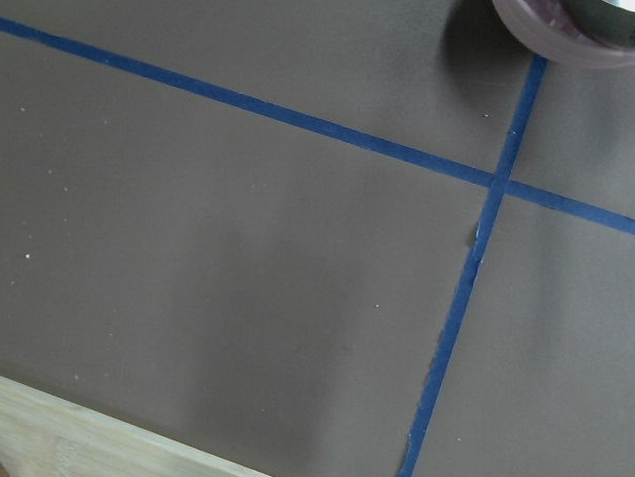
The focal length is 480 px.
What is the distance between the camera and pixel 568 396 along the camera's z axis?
0.313 meters

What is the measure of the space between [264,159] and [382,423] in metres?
0.196

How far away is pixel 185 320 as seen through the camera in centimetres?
33.4

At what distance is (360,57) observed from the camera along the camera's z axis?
33.6cm

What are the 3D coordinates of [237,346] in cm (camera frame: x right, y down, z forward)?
(-5.5, 7.4, 33.1)

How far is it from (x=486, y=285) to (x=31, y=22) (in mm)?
376

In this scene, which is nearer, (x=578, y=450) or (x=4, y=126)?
(x=578, y=450)

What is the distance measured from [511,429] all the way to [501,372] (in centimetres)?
3.8

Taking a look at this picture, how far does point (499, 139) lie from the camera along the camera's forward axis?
0.326 metres

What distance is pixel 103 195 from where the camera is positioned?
0.344m

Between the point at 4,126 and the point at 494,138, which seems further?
the point at 4,126

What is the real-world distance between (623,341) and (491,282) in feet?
0.303

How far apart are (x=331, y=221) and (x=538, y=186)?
0.141 m

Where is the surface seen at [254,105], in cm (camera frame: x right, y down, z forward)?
(-4.4, -9.3, 33.9)

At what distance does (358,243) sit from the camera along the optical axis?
32.9 cm

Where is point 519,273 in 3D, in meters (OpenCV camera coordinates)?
(0.135, 0.024, 0.320)

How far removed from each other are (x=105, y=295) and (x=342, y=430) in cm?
18.8

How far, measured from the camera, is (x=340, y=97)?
33.6cm

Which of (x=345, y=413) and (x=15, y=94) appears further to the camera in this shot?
(x=15, y=94)

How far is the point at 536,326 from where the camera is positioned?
0.317 m

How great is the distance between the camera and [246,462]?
325 mm
